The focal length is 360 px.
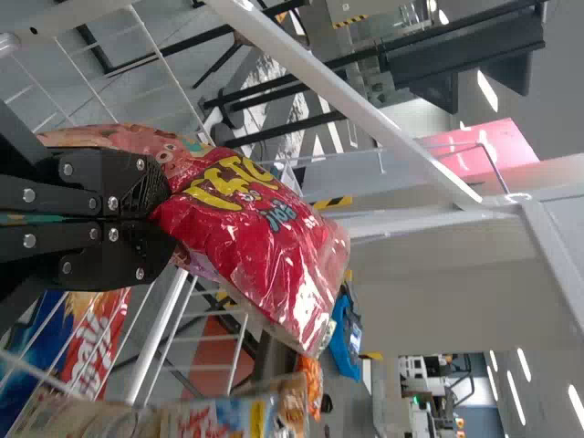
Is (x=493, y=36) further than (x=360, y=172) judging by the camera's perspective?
No

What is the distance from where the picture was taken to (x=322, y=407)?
122.1 centimetres

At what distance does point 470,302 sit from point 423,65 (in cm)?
123.6

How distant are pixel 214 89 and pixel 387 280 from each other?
1.71m

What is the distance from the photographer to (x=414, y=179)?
2.08 metres

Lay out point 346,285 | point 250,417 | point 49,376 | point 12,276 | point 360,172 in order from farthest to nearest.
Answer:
point 360,172 > point 346,285 > point 49,376 > point 250,417 > point 12,276

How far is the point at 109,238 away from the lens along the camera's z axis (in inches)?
4.97

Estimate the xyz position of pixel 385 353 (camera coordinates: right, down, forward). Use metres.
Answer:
(0.541, 0.830, 2.169)

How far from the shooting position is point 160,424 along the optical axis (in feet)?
0.64

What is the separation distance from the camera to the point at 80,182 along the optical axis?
116 millimetres

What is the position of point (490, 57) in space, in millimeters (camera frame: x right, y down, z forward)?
(973, -803, 1784)

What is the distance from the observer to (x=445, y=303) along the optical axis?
1.80 metres

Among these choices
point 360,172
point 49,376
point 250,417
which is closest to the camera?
point 250,417

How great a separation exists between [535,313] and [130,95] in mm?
2210

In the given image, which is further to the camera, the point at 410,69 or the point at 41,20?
the point at 410,69

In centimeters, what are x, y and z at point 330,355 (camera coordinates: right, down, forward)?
(14.1, 56.5, 145.9)

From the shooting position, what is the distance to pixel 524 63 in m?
1.77

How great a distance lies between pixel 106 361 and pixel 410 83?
1972mm

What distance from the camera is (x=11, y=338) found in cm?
25.7

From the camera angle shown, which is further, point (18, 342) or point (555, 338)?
point (555, 338)

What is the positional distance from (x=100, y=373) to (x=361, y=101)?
0.30 metres

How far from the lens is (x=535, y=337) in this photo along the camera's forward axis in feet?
6.04

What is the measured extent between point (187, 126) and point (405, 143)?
203.4cm
